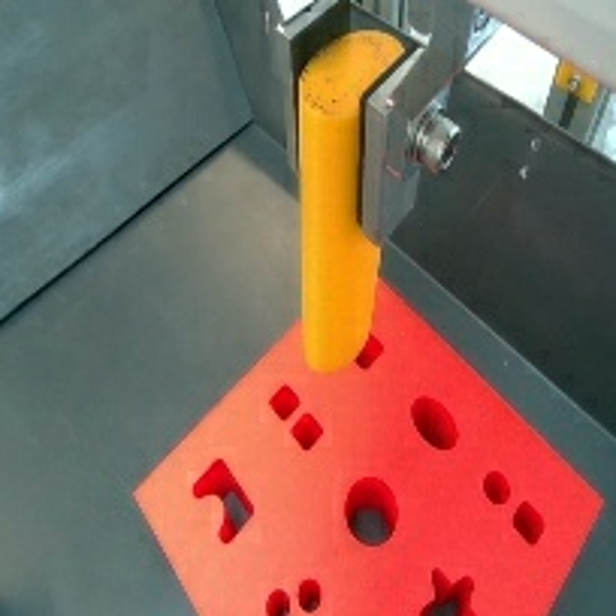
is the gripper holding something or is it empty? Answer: it's holding a yellow cylinder between its jaws.
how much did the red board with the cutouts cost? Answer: can't tell the price from a photo.
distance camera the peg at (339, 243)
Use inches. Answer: Roughly 5.6 inches
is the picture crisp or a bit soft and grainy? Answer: a bit soft and grainy
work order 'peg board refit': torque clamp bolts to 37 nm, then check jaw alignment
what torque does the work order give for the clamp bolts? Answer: 37 nm
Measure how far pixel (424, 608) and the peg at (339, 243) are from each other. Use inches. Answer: Roughly 9.0 inches
